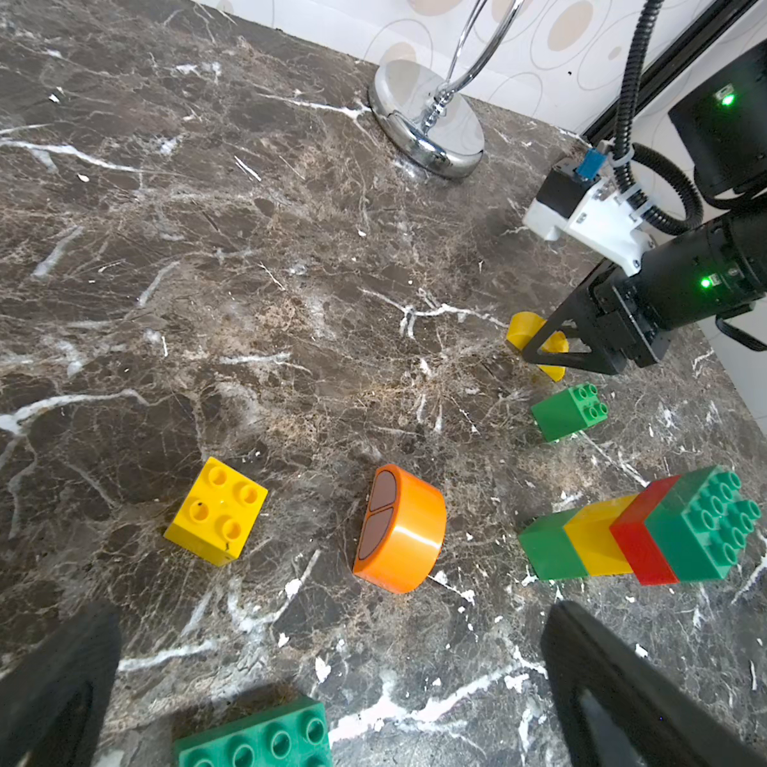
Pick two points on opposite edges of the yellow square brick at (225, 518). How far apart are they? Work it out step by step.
Real size ≈ 3.1 cm
Endpoints: (186, 496), (250, 532)
Size in the image = sqrt((250 - 186)^2 + (532 - 496)^2) = 73 px
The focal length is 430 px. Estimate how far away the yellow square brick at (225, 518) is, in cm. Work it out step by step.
Depth = focal length * real size / size in the image = 430 * 3.1 / 73 = 18.3 cm
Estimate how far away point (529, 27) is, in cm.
56.5
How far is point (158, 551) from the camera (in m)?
0.21
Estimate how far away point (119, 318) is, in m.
0.24
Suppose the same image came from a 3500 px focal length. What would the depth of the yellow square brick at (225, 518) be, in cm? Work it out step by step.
Depth = focal length * real size / size in the image = 3500 * 3.1 / 73 = 148.6 cm
